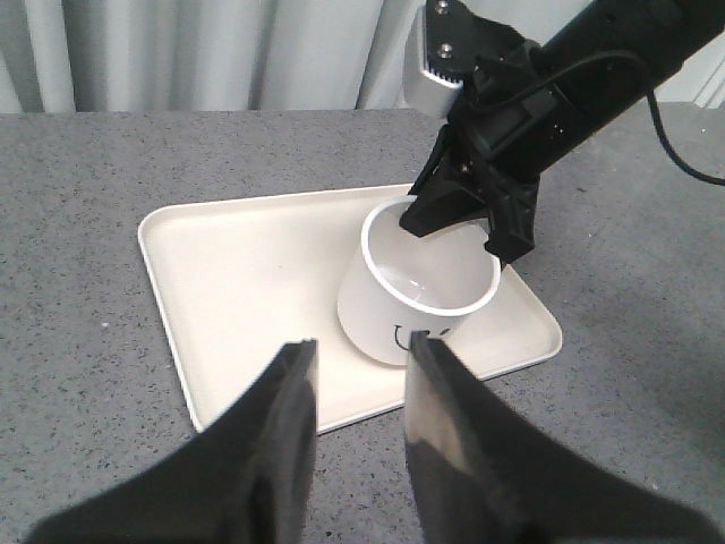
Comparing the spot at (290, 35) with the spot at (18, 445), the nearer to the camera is the spot at (18, 445).
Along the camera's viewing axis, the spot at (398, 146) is 632mm out.
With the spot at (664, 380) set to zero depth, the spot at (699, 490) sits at -74mm.
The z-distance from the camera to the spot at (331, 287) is 436mm.
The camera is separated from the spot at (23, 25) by 461mm.
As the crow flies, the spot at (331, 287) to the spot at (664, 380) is 291mm.
